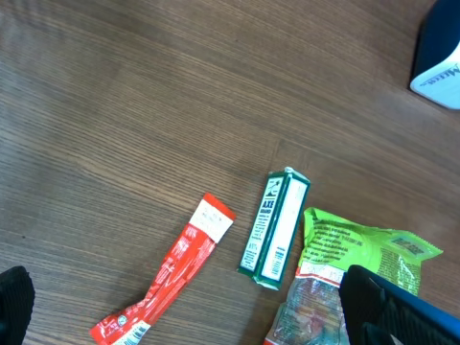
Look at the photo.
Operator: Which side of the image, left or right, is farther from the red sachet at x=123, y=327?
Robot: right
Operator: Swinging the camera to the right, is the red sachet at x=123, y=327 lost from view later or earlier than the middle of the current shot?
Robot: earlier
